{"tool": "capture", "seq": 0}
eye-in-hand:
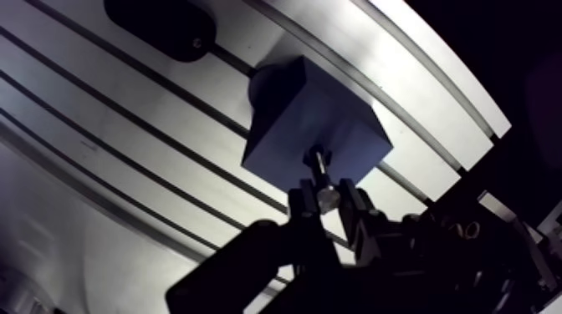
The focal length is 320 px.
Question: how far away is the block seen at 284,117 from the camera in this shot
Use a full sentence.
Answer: The block seen at 284,117 is at a depth of 19.7cm.

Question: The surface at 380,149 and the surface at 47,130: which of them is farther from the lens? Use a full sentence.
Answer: Out of the surface at 380,149 and the surface at 47,130, the one further from the camera is the surface at 47,130.

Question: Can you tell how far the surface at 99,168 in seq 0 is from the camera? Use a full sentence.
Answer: The camera sees the surface at 99,168 in seq 0 at a depth of 31.8cm.

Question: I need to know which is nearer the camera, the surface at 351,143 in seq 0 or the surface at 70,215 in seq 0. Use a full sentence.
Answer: The nearer to the camera, of the surface at 351,143 in seq 0 and the surface at 70,215 in seq 0, is the surface at 351,143 in seq 0.

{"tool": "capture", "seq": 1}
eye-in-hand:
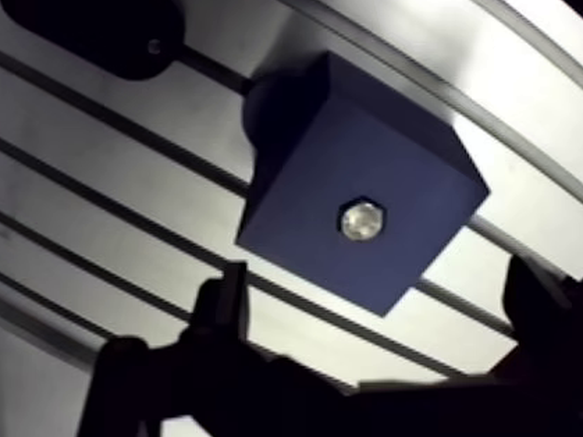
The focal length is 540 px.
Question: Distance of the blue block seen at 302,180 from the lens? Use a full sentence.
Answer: In this image, the depth of the blue block seen at 302,180 is roughly 19.9cm.

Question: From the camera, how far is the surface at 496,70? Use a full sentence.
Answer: The surface at 496,70 has a depth from the camera of 24.0cm.

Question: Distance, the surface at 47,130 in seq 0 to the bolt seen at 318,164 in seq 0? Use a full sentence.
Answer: Taking depth into account, the surface at 47,130 in seq 0 and the bolt seen at 318,164 in seq 0 are 29.9cm apart.

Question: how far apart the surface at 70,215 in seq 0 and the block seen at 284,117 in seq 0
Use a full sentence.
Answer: The Euclidean distance from the surface at 70,215 in seq 0 to the block seen at 284,117 in seq 0 measures 31.9cm.

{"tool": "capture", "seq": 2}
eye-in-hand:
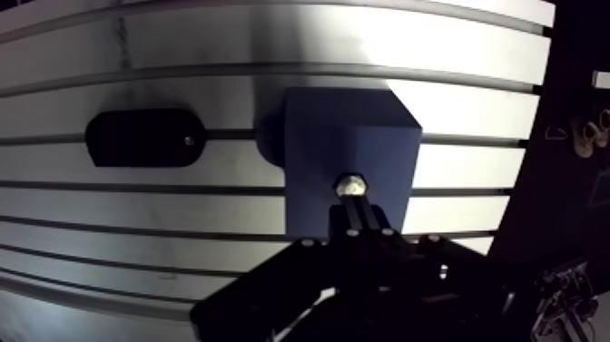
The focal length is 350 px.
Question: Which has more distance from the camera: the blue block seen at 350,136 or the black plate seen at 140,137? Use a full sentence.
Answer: Of the black plate seen at 140,137 and the blue block seen at 350,136, the more remote from the camera is the black plate.

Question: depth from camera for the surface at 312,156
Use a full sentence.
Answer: The camera depth at the surface at 312,156 is 18.6cm.

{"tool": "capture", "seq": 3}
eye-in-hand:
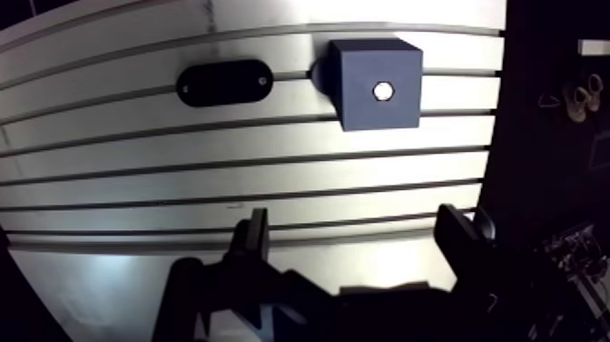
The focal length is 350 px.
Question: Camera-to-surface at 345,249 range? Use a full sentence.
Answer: The z-distance from the camera to the surface at 345,249 is 47.1cm.

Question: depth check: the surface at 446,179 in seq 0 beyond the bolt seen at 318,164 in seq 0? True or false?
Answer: true

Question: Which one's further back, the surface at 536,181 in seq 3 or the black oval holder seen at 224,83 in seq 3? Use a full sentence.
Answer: Seen from the camera, of the surface at 536,181 in seq 3 and the black oval holder seen at 224,83 in seq 3 the further one is the surface at 536,181 in seq 3.

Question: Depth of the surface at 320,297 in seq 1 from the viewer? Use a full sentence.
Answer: Judging by eye, the surface at 320,297 in seq 1 is 31.7cm from the camera.

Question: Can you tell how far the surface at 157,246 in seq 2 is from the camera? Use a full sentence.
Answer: The estimated depth of the surface at 157,246 in seq 2 from the camera is 31.8cm.

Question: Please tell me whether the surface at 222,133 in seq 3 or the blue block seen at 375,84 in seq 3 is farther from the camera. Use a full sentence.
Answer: Looking at the surface at 222,133 in seq 3 and the blue block seen at 375,84 in seq 3, the one further back is the surface at 222,133 in seq 3.

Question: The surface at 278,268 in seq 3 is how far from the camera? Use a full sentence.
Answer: The range from the camera to the surface at 278,268 in seq 3 is 48.4cm.

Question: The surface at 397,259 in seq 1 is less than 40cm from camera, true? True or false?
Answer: true

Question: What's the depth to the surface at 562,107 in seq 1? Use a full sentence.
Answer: Looking through the camera, the surface at 562,107 in seq 1 is about 24.7cm away.

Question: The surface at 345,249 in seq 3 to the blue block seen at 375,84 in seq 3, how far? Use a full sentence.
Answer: As the crow flies, the surface at 345,249 in seq 3 to the blue block seen at 375,84 in seq 3 is 25.5cm.

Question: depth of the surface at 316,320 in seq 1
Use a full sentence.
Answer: Along the camera's viewing axis, the surface at 316,320 in seq 1 is 32.7cm out.

